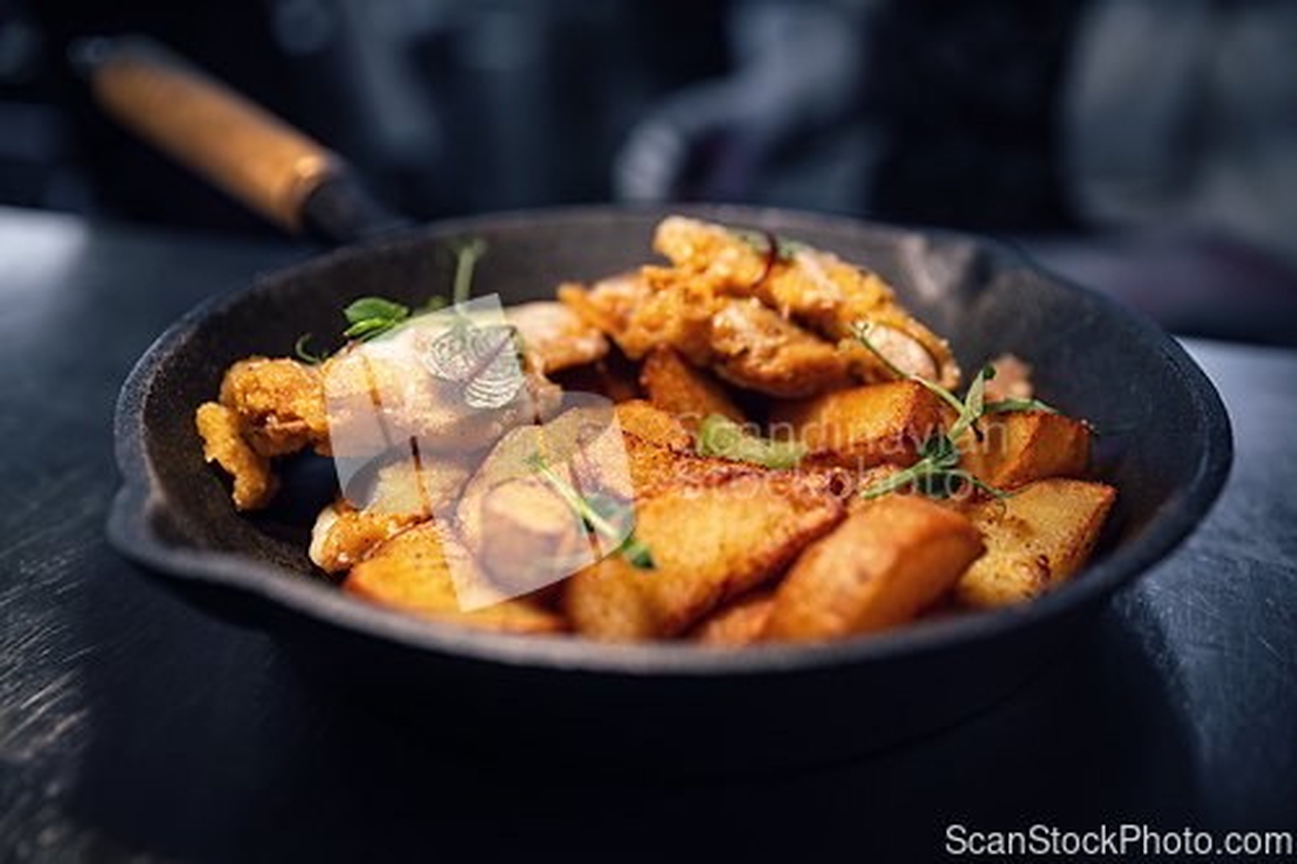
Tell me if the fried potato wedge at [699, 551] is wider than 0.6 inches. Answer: yes
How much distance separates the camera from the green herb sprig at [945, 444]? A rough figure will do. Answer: 9 inches
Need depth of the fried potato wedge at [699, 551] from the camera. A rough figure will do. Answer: 7 inches
